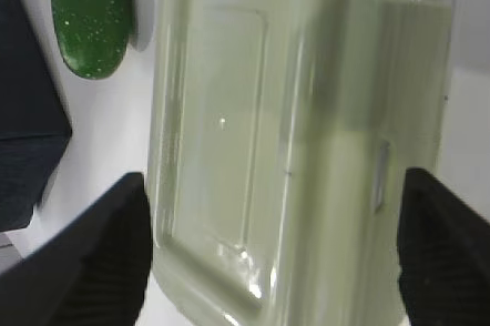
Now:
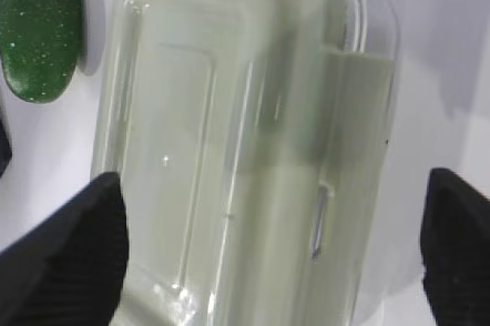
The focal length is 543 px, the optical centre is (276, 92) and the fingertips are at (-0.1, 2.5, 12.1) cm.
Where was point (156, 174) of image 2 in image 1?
[214, 137]
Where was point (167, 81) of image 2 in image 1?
[220, 45]
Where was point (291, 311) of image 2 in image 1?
[355, 267]
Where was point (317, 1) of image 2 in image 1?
out of view
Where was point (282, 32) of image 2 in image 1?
out of view
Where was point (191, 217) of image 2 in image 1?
[250, 180]
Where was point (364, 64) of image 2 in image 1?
[421, 12]
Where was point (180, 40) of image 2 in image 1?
[230, 2]
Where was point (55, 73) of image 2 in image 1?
[109, 49]
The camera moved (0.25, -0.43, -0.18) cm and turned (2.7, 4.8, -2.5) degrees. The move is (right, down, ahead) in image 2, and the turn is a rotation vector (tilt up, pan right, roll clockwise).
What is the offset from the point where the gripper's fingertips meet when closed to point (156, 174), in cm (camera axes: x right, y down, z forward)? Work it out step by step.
Match in image 1: (214, 137)
Lens distortion: small
Corrected for the turn = (214, 137) rotated by (-2.7, -4.8, 2.5) degrees = (164, 160)
Shift in y = 160 − 174 = -14 px
Pixels from centre = 160 − 92 = 68 px
Depth = (focal length × move down − pixels from centre × move ahead) / shift = (543 × (-0.43) − 68 × (-0.18)) / (-14) = (-233.49 − (-12.24)) / (-14) = -221.25 / (-14) = 15.8 cm
Right of the camera = (x − centre x) × depth / focal length = (156 − 276) × 15.8 / 543 = -3.5 cm
Down from the camera = (y − centre y) × depth / focal length = (174 − 92) × 15.8 / 543 = 2.4 cm
From the fingertips = (right, down, depth) − fingertips = (-3.5, 2.4, 15.8) − (-0.1, 2.5, 12.1) = (-3.4, -0.1, 3.7) cm
If I closed now, would that point be between the fingertips? no
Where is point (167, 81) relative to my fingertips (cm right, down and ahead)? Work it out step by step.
Match in image 1: (220, 45)
Lens distortion: small
Corrected for the turn = (220, 45) rotated by (-2.7, -4.8, 2.5) degrees = (175, 67)
Shift in y = 67 − 81 = -14 px
Pixels from centre = 67 − 92 = -25 px
Depth = (focal length × move down − pixels from centre × move ahead) / shift = (543 × (-0.43) − (-25) × (-0.18)) / (-14) = (-233.49 − 4.5) / (-14) = -237.99 / (-14) = 17.0 cm
Right of the camera = (x − centre x) × depth / focal length = (167 − 276) × 17.0 / 543 = -3.4 cm
Down from the camera = (y − centre y) × depth / focal length = (81 − 92) × 17.0 / 543 = -0.3 cm
From the fingertips = (right, down, depth) − fingertips = (-3.4, -0.3, 17.0) − (-0.1, 2.5, 12.1) = (-3.3, -2.8, 4.9) cm
If I closed now, would that point be between the fingertips? no
